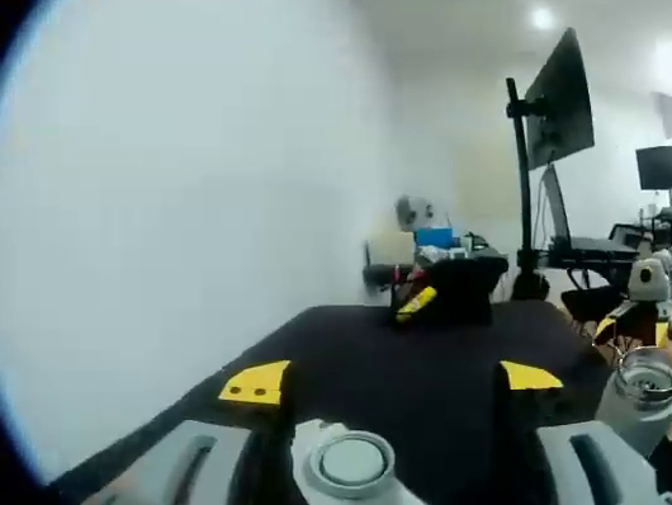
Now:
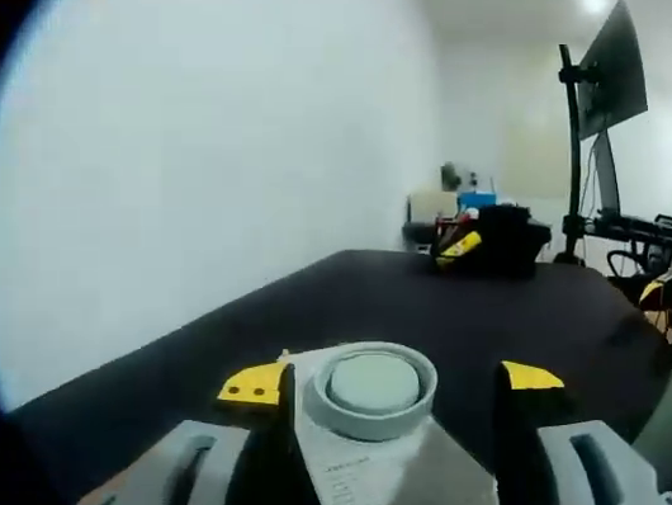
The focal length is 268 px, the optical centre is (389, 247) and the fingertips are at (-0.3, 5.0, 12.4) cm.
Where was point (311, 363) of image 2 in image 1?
[305, 444]
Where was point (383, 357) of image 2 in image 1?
[358, 441]
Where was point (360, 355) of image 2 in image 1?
[342, 440]
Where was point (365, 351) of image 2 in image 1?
[344, 436]
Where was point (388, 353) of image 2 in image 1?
[361, 438]
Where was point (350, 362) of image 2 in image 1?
[336, 445]
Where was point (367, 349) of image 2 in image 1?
[345, 435]
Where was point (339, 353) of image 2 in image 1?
[326, 439]
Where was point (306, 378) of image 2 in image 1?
[304, 457]
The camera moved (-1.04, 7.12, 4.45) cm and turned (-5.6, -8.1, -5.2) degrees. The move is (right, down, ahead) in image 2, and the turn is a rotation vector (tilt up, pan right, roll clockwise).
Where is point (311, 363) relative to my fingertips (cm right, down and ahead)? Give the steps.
Match in image 1: (305, 444)
Lens distortion: too large to triangulate
Depth by eye: about 15.6 cm
Right of the camera: about -5.1 cm
Down from the camera: about 7.5 cm
Offset = (right, down, depth) - fingertips = (-5.1, 7.5, 15.6) - (-0.3, 5.0, 12.4) = (-4.8, 2.5, 3.2) cm
Would closing now pinch that exact spot? no
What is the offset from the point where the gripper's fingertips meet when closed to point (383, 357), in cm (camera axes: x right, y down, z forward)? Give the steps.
Match in image 1: (358, 441)
Lens distortion: too large to triangulate
Depth by eye: about 13.5 cm
Right of the camera: about -0.3 cm
Down from the camera: about 5.9 cm
Offset = (right, down, depth) - fingertips = (-0.3, 5.9, 13.5) - (-0.3, 5.0, 12.4) = (0.0, 0.9, 1.1) cm
Would closing now pinch that exact spot? maybe
